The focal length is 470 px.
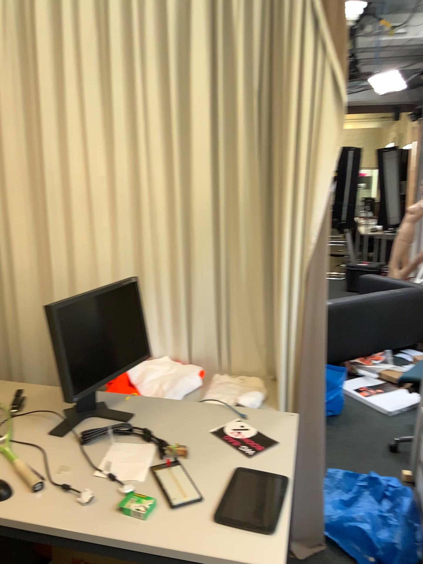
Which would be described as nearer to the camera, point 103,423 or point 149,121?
point 103,423

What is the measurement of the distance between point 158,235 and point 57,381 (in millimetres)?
800

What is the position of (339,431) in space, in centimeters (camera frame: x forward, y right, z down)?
(317, 87, 105)

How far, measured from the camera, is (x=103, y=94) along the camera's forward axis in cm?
207

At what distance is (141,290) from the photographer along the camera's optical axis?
2.34 m

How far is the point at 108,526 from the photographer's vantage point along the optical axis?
4.08ft

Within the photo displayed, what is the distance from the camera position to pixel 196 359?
7.81 feet

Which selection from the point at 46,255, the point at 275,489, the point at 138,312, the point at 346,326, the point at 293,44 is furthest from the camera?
the point at 346,326

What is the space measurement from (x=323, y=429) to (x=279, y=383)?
1358mm

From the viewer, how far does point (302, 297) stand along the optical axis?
1.91 m

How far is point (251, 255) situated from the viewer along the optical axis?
2.14 metres

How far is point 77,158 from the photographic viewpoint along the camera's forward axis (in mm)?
2129

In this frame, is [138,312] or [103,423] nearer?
[103,423]

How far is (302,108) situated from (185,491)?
1415 millimetres

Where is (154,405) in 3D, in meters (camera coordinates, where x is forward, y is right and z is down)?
(1.95, -0.23, 0.54)

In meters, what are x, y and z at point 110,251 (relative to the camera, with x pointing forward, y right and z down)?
(2.27, -0.49, -0.12)

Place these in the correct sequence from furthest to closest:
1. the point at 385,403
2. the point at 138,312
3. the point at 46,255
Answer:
the point at 385,403 > the point at 46,255 > the point at 138,312

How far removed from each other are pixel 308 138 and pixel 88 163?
39.3 inches

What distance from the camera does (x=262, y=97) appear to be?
6.33 feet

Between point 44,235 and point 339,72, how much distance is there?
150cm

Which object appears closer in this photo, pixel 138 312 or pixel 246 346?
pixel 138 312

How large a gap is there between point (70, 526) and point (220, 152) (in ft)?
4.86

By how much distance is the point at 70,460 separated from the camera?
1.53m
